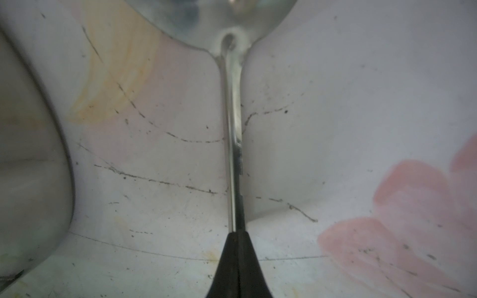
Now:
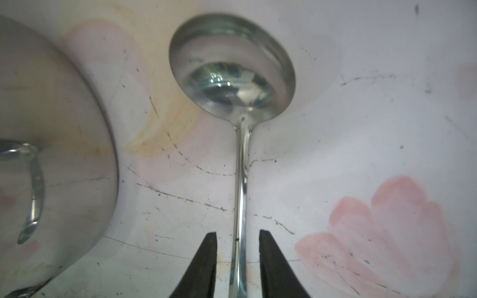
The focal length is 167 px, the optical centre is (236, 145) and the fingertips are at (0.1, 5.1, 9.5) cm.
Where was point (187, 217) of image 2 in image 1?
[165, 206]
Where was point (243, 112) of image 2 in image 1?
[226, 26]
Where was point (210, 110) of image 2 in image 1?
[172, 29]
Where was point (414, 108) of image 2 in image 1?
out of view
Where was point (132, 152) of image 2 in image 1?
[78, 120]
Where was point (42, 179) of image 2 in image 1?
out of view
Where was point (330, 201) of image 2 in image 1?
[377, 169]
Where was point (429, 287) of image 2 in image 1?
out of view
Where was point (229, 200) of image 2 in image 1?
[219, 178]
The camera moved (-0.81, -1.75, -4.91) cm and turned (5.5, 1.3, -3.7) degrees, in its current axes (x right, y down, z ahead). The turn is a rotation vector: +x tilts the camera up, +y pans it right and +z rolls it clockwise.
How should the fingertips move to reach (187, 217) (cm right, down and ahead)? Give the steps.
Same point in image 1: (165, 206)
Lens distortion: small
Without the rotation = (165, 206) rotated by (-5.5, -1.3, 3.7) degrees = (153, 220)
Disparity in x = 153 - 187 = -34 px
Pixels from centre = 153 - 236 = -83 px
Depth = (focal length · move right - pixels from centre · move ahead) / disparity = (167 · (-0.81) - (-83) · (-4.91)) / (-34) = (-135.27 - 407.53) / (-34) = -542.8 / (-34) = 16.0 cm
Right of the camera ≈ -4.6 cm
Down from the camera ≈ 6.5 cm
From the fingertips = (right, down, depth) - fingertips = (-4.6, 6.5, 16.0) - (0.1, 5.1, 9.5) = (-4.7, 1.4, 6.5) cm
Between the fingers? no
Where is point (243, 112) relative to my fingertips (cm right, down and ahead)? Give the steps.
Same point in image 1: (226, 26)
Lens distortion: small
Without the rotation = (226, 26) rotated by (-5.5, -1.3, 3.7) degrees = (230, 48)
Disparity in y = 48 - 112 = -64 px
Pixels from centre = 48 - 145 = -97 px
Depth = (focal length · move down - pixels from centre · move ahead) / disparity = (167 · (-1.75) - (-97) · (-4.91)) / (-64) = (-292.25 - 476.27) / (-64) = -768.52 / (-64) = 12.0 cm
Right of the camera ≈ 0.5 cm
Down from the camera ≈ -2.2 cm
From the fingertips = (right, down, depth) - fingertips = (0.5, -2.2, 12.0) - (0.1, 5.1, 9.5) = (0.4, -7.3, 2.5) cm
Between the fingers? no
